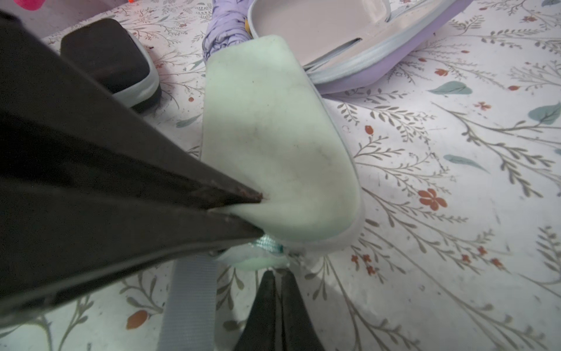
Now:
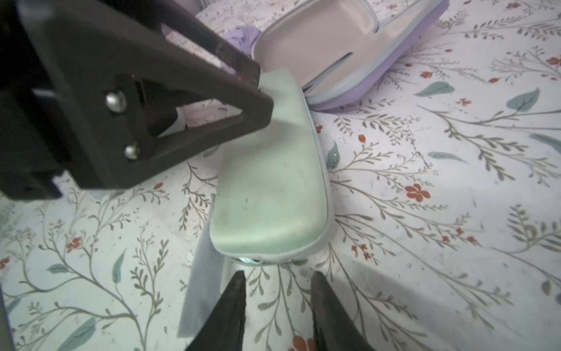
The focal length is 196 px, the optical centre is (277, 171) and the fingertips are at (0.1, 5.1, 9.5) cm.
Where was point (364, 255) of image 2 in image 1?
[367, 269]
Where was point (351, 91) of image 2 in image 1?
[363, 73]
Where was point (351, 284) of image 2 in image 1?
[349, 305]
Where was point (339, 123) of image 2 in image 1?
[343, 109]
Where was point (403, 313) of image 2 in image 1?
[414, 349]
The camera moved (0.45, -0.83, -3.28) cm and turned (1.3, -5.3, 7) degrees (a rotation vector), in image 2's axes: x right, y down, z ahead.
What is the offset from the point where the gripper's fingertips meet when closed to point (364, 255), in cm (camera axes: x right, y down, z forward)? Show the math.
Same point in image 1: (367, 269)
Lens distortion: small
Without the rotation = (367, 269) rotated by (-1.3, 5.3, -7) degrees = (404, 266)
Parallax in x = 404 − 364 = 40 px
Pixels from centre = 404 − 277 = 127 px
Depth = (focal length × move right − pixels from centre × move ahead) / parallax = (196 × 0.45 − 127 × (-3.28)) / 40 = (88.2 − (-416.56)) / 40 = 504.76 / 40 = 12.6 cm
Right of the camera ≈ 5.6 cm
Down from the camera ≈ 5.0 cm
Offset = (right, down, depth) − fingertips = (5.6, 5.0, 12.6) − (0.1, 5.1, 9.5) = (5.5, -0.1, 3.1) cm
Between the fingers? no
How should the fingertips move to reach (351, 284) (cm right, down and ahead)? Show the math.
Same point in image 1: (349, 305)
Lens distortion: small
Without the rotation = (349, 305) rotated by (-1.3, 5.3, -7) degrees = (389, 306)
Parallax in x = 389 − 351 = 38 px
Pixels from centre = 389 − 277 = 112 px
Depth = (focal length × move right − pixels from centre × move ahead) / parallax = (196 × 0.45 − 112 × (-3.28)) / 38 = (88.2 − (-367.36)) / 38 = 455.56 / 38 = 12.0 cm
Right of the camera ≈ 4.5 cm
Down from the camera ≈ 6.4 cm
Offset = (right, down, depth) − fingertips = (4.5, 6.4, 12.0) − (0.1, 5.1, 9.5) = (4.4, 1.3, 2.5) cm
Between the fingers? no
